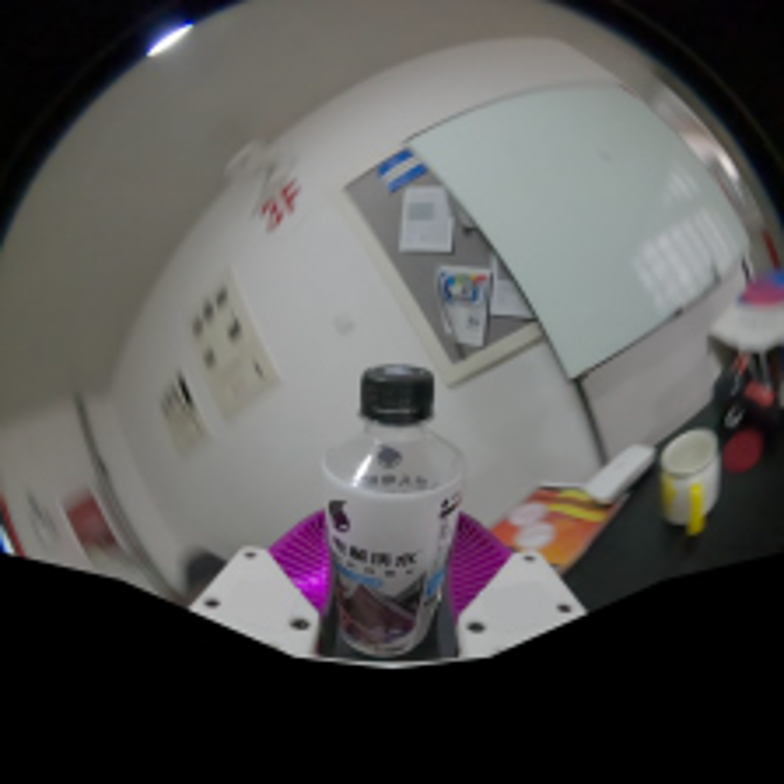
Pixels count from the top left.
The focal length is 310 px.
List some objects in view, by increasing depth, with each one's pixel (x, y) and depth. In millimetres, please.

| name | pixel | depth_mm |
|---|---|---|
| orange paper booklet | [558, 523] | 386 |
| white paper sheet | [505, 299] | 1058 |
| white paper sheet | [428, 225] | 1088 |
| white paper sheet | [463, 295] | 1108 |
| gray bulletin board | [379, 211] | 1136 |

